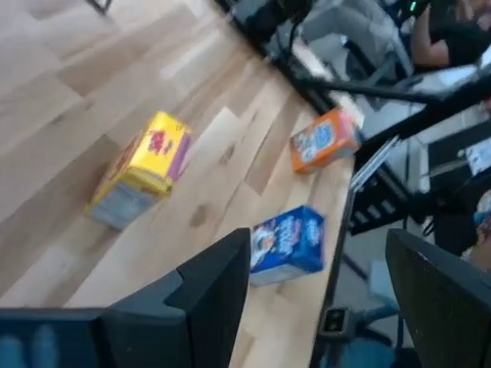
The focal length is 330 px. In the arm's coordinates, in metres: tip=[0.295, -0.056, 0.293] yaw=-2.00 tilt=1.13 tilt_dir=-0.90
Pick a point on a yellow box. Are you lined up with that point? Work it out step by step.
Yellow box: at (142, 169)
Where the gripper would land if lowered vertically: (67, 344)
Error right in the picture ≈ -0.016 m (as if seen from straight overhead; perspective puts the point's pixel right of the landing spot)
Error up in the picture ≈ 0.120 m
Picture right, in the arm's axes = (cos(yaw), sin(yaw)) = (cos(-2.00), sin(-2.00)) = (-0.416, -0.909)
Picture up, in the arm's axes = (-sin(yaw), cos(yaw)) = (0.909, -0.416)
Move = error right × picture right + error up × picture up = -0.016 × (-0.416, -0.909) + 0.120 × (0.909, -0.416) = (0.116, -0.035) m
Target = tip + move = (0.295, -0.056) + (0.116, -0.035) = (0.411, -0.091) m
Distance to move = √(0.116² + (-0.035)²) = 0.121 m
Lined up (within 0.02 m)? 0.121 ≥ 0.02, so no
